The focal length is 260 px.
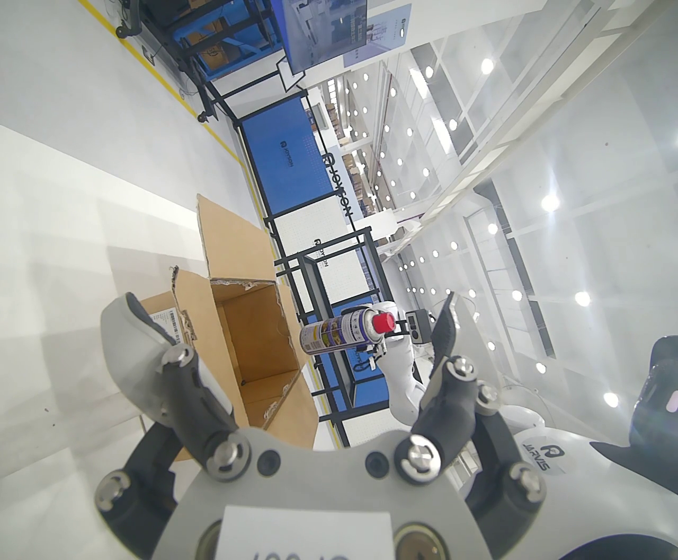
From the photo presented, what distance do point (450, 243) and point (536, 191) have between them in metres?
1.930

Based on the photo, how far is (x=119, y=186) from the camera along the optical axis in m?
0.440

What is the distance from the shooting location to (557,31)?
2.590 meters

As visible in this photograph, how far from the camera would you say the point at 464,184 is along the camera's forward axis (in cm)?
473.6

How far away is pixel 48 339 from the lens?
264 millimetres

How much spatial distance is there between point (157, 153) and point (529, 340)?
6193mm

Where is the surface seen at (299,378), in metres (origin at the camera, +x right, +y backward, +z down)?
(-0.057, -0.591, 0.219)

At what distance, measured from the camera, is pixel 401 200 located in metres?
5.769

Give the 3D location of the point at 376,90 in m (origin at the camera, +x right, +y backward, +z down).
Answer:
(1.002, -4.659, -3.666)

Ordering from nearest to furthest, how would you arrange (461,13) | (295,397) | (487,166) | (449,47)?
1. (295,397)
2. (461,13)
3. (449,47)
4. (487,166)

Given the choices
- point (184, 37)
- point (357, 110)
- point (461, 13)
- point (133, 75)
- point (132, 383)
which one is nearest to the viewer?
point (132, 383)

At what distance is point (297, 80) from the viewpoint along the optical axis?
2.828 metres

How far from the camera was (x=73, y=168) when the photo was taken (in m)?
0.356

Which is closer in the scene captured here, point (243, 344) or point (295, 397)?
point (295, 397)

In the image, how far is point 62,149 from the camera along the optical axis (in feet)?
3.263

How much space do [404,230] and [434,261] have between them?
1092mm

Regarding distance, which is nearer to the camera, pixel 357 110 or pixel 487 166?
pixel 487 166

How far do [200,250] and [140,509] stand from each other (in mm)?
652

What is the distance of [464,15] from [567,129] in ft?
6.943

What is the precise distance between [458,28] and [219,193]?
360.4 cm

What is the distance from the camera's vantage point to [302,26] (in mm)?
2092

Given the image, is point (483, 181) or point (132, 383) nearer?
point (132, 383)

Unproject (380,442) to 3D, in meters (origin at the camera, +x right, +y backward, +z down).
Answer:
(0.014, -0.061, 0.039)
